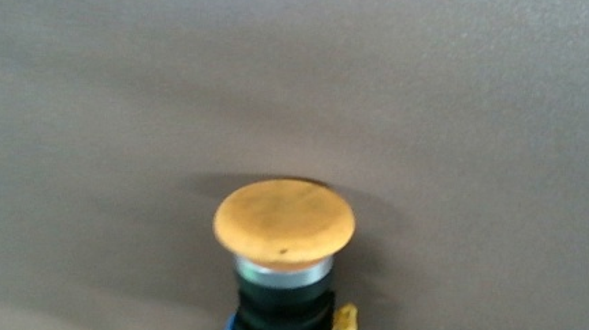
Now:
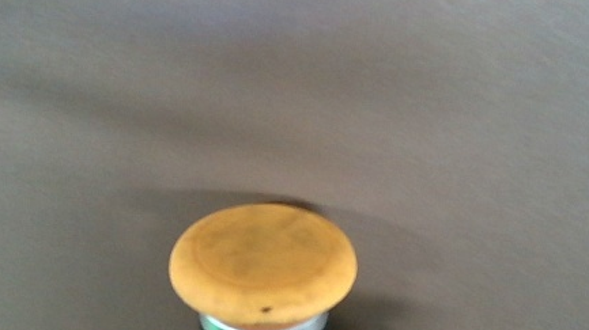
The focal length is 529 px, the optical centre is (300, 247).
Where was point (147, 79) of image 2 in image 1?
[197, 84]
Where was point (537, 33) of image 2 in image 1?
[487, 52]
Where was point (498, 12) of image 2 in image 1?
[458, 37]
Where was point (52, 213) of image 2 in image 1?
[115, 189]
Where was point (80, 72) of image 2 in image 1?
[146, 79]
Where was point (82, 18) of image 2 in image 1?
[151, 38]
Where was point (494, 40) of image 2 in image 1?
[456, 57]
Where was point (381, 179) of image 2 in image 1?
[374, 161]
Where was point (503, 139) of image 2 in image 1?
[465, 130]
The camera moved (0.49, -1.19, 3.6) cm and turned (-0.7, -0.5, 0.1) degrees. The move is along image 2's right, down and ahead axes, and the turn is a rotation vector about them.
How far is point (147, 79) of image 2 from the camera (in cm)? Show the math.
In image 1: (197, 84)
Lens distortion: small
Without the rotation = (197, 84) rotated by (0.7, 0.5, -0.1) degrees = (201, 77)
Disparity in x = 201 - 147 = 54 px
Pixels from centre = 201 - 300 = -99 px
Depth = (focal length * move right - pixels from centre * move ahead) / disparity = (529 * 0.49 - (-99) * 3.6) / 54 = (259.21 - (-356.4)) / 54 = 615.61 / 54 = 11.4 cm
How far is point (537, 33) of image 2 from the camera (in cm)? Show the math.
In image 1: (487, 52)
Lens distortion: small
Without the rotation = (487, 52) rotated by (0.7, 0.5, -0.1) degrees = (493, 44)
Disparity in x = 493 - 537 = -44 px
Pixels from centre = 493 - 300 = 193 px
Depth = (focal length * move right - pixels from centre * move ahead) / disparity = (529 * 0.49 - 193 * 3.6) / (-44) = (259.21 - 694.8) / (-44) = -435.59 / (-44) = 9.9 cm
